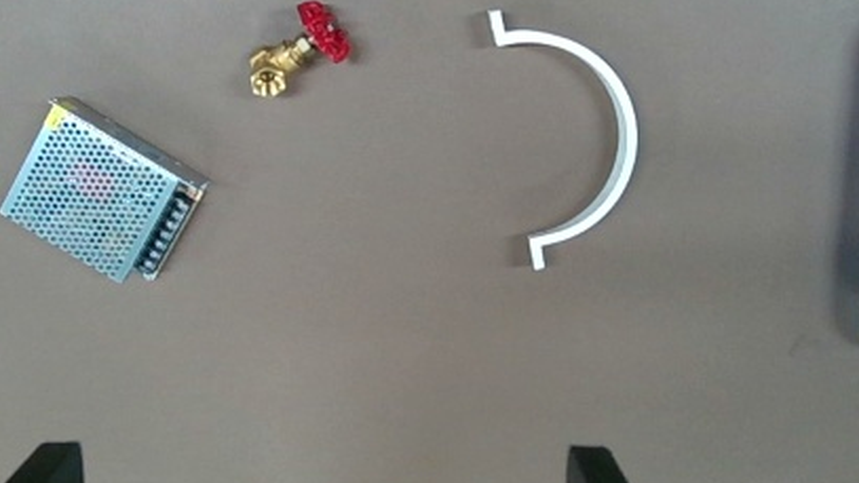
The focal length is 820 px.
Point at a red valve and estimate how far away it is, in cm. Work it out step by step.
Pixel: (315, 15)
Opposite edges: (305, 3), (343, 58)
Size in pixels = sqrt((343 - 305)^2 + (58 - 3)^2) = 67 px
Real size: about 4.8 cm
Distance from the camera = focal length * real size / size in pixels = 820 * 4.8 / 67 = 58.7 cm
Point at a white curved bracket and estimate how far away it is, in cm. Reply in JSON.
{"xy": [507, 36], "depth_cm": 59.5}
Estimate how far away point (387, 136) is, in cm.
63.5
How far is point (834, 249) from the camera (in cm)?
63.4
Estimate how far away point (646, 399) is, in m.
0.67
